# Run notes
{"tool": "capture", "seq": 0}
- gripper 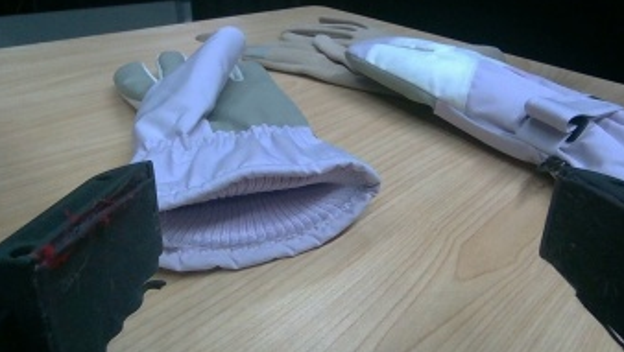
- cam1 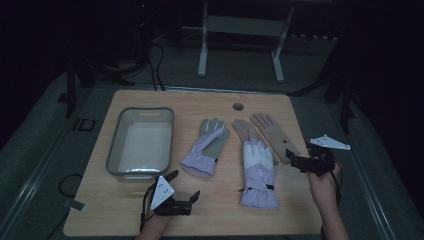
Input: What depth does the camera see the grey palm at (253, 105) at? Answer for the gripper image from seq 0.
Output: I'd say 25.1 centimetres.
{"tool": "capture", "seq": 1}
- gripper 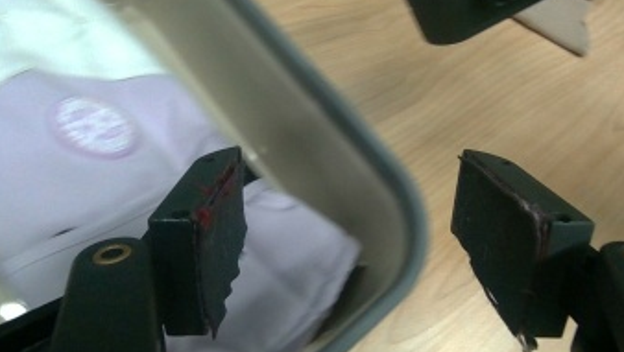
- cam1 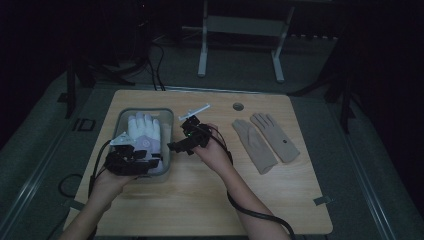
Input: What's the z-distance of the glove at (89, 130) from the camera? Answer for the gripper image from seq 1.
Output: Around 14.9 centimetres.
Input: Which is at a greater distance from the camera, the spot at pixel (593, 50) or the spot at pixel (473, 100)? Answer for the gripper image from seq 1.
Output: It's the spot at pixel (593, 50).
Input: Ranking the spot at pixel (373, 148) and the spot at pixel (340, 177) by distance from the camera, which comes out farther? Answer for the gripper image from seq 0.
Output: The spot at pixel (373, 148) is deeper.
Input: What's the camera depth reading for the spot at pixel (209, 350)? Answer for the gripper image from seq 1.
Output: Roughly 12.0 centimetres from the viewpoint.
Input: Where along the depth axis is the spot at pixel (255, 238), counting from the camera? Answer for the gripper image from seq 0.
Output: I'd estimate 17.9 centimetres.
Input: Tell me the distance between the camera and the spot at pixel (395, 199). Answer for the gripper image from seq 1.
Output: Estimated at 15.6 centimetres.
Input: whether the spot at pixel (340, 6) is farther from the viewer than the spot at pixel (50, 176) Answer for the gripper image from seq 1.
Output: yes
